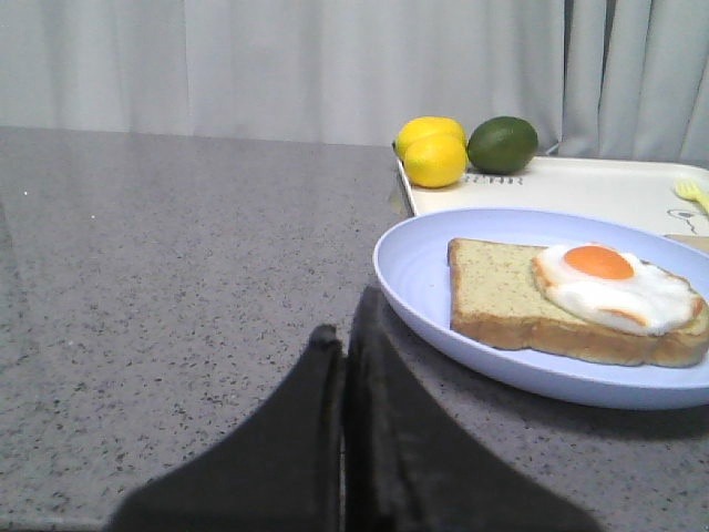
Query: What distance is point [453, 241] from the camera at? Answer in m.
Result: I'd say 0.380 metres.
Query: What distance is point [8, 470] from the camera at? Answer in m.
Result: I'd say 0.205 metres.
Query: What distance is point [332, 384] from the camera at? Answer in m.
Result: I'd say 0.101 metres.
